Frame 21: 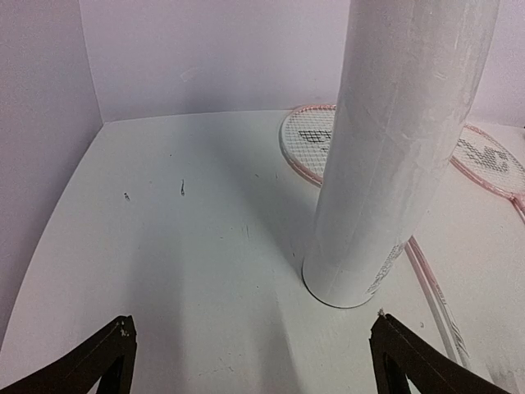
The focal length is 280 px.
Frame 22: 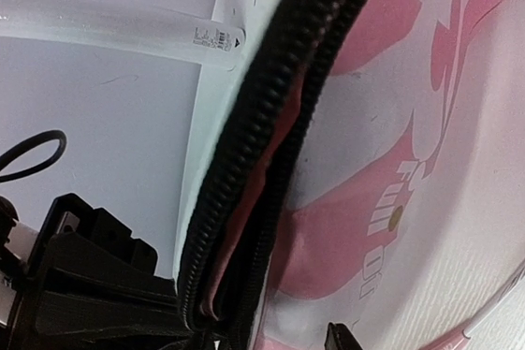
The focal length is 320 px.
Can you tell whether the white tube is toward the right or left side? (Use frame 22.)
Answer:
left
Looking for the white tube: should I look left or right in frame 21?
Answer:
right
